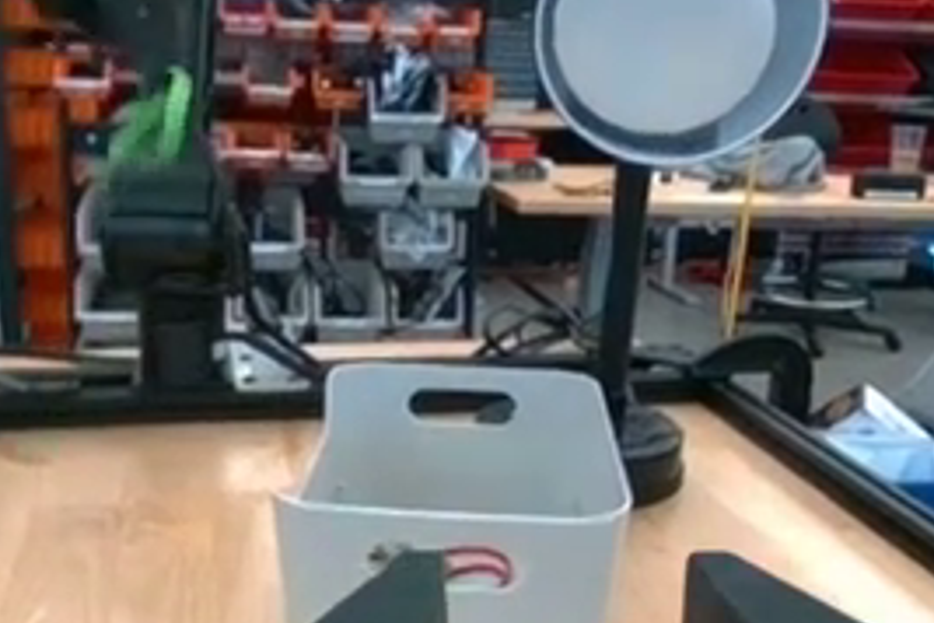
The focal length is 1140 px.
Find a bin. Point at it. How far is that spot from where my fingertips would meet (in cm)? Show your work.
Where the fingertips would meet: at (560, 598), depth ~ 10.9 cm
Bin: at (550, 484), depth ~ 59.9 cm
Ahead = object depth - fingertip depth = 59.9 - 10.9 = 49.0 cm
Right of the fingertips ~ 4.3 cm
Down from the fingertips ~ 2.3 cm
Straight-line distance = sqrt(ahead**2 + right**2 + down**2) = sqrt(49.0**2 + 4.3**2 + 2.3**2) = 49.2 cm
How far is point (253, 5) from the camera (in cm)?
224.4
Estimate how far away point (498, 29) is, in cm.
262.6
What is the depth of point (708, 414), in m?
0.79
